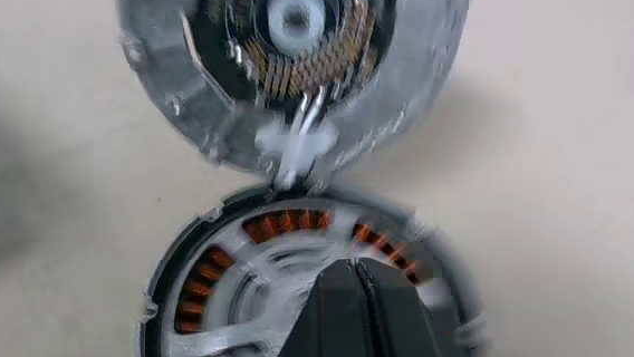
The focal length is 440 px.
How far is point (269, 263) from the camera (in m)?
0.123
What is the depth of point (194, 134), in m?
0.125
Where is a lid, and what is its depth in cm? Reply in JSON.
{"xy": [289, 65], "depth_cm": 12.3}
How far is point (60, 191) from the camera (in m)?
0.158
